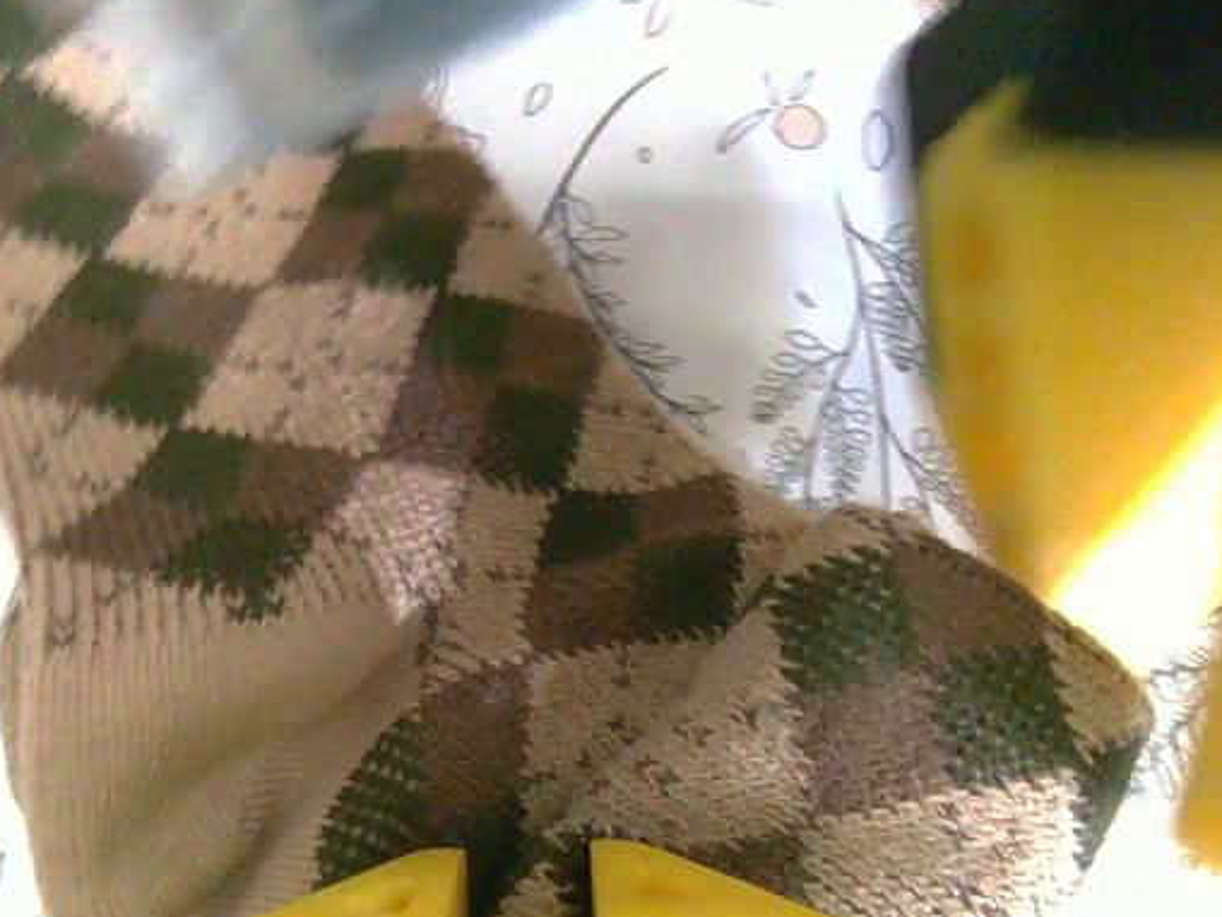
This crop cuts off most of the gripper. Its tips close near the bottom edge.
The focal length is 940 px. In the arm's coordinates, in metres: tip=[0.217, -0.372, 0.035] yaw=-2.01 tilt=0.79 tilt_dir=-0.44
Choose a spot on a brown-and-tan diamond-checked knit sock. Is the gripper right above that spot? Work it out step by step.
Brown-and-tan diamond-checked knit sock: pixel (386, 583)
Where the gripper would land: (521, 893)
Error right in the picture ≈ -0.016 m
Error up in the picture ≈ 0.036 m
Picture right, in the arm's axes = (cos(yaw), sin(yaw)) = (cos(-2.01), sin(-2.01)) = (-0.425, -0.905)
Picture up, in the arm's axes = (-sin(yaw), cos(yaw)) = (0.905, -0.425)
Move = error right × picture right + error up × picture up = -0.016 × (-0.425, -0.905) + 0.036 × (0.905, -0.425) = (0.039, -0.001) m
New position = tip + move = (0.217, -0.372) + (0.039, -0.001) = (0.256, -0.373) m
Length of the move = √(0.039² + (-0.001)²) = 0.039 m
Lined up (within 0.02 m)? 0.039 ≥ 0.02, so no
